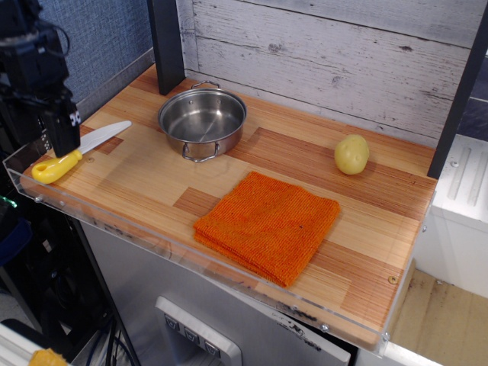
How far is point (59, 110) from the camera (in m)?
0.408
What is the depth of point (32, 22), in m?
0.408
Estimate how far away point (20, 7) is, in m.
0.381
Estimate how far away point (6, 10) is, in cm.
37.3
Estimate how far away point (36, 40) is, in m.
0.400
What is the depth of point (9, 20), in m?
0.377
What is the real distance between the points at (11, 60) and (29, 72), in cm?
1.6
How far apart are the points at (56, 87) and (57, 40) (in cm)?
4.4
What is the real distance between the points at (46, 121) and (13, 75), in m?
0.048
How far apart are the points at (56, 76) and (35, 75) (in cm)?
2.2
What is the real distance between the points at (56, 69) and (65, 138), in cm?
6.3
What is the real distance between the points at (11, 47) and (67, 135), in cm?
8.9
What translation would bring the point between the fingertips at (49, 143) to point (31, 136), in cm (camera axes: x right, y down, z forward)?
-2.3, -0.9, 1.1
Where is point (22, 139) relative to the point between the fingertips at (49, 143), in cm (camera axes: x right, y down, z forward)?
-2.8, -0.5, 0.2
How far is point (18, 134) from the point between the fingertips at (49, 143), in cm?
3.1
